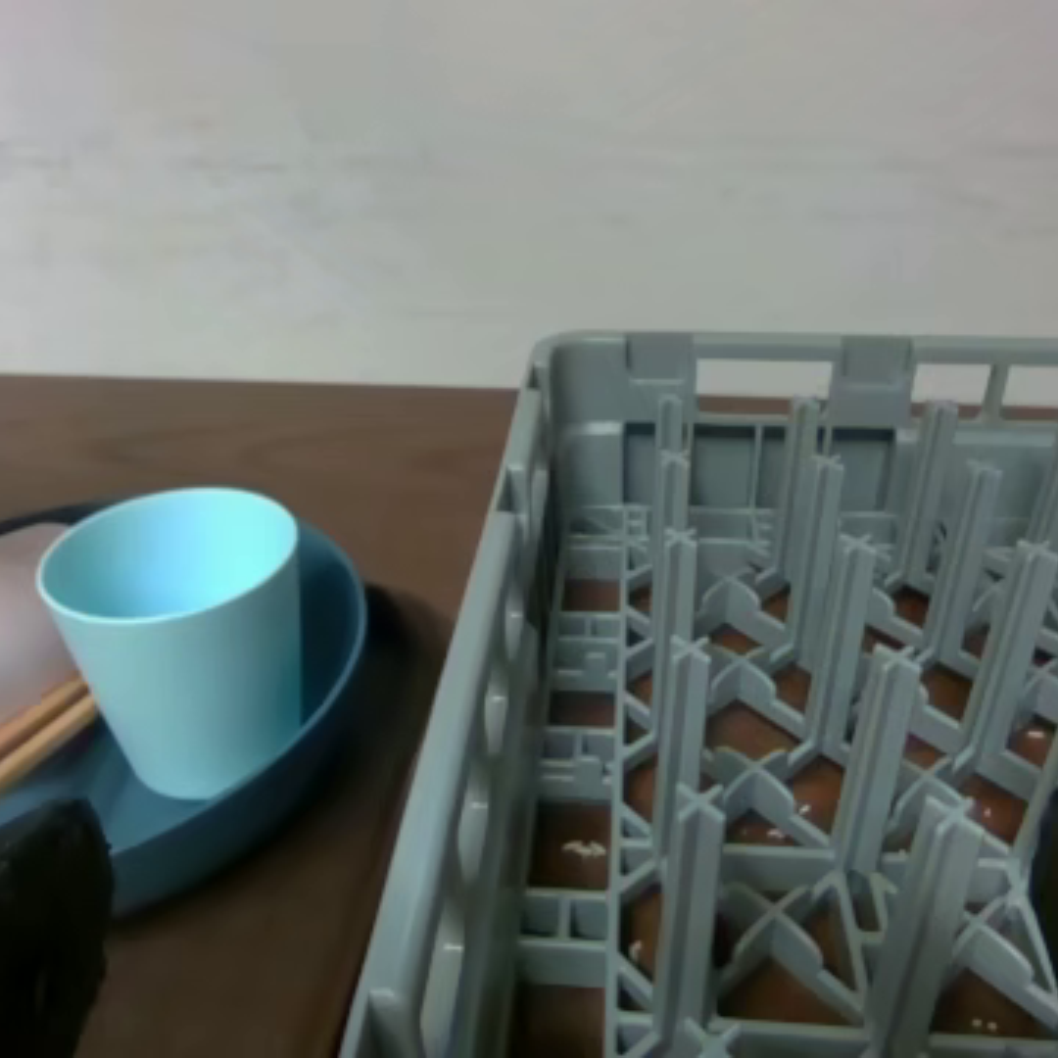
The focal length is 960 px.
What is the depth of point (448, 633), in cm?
39.9
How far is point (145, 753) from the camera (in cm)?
29.1
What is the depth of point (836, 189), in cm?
54.0
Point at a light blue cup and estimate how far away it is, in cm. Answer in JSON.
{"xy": [168, 571], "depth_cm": 31.6}
